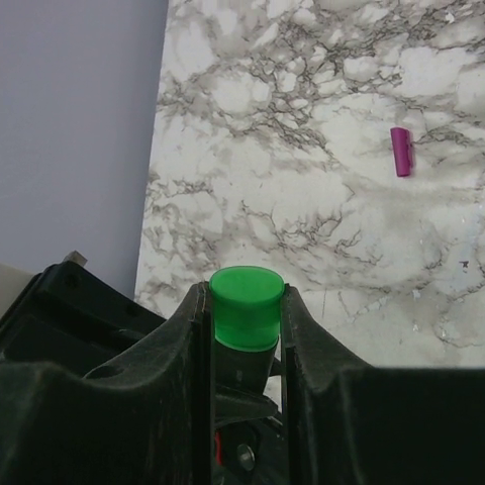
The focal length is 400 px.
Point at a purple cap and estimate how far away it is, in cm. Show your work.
Location: (401, 146)
Edges: (399, 127), (406, 175)
Size in the image = √((406 − 399)² + (175 − 127)²) = 49 px
Real size ≈ 4.1 cm
Depth = focal length × real size ÷ size in the image = 400 × 4.1 ÷ 49 = 33.5 cm
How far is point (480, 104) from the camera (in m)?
0.295
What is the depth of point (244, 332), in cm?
14.1
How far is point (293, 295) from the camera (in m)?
0.130
